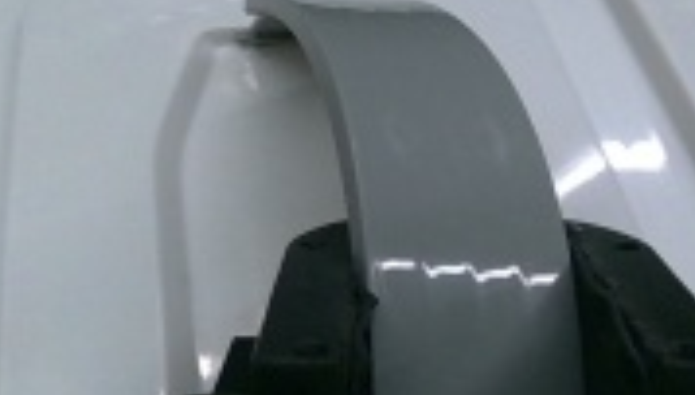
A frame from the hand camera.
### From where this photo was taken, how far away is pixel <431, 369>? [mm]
90 mm

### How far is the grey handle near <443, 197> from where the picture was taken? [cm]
10.6 cm

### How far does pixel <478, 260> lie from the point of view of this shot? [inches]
3.8 in

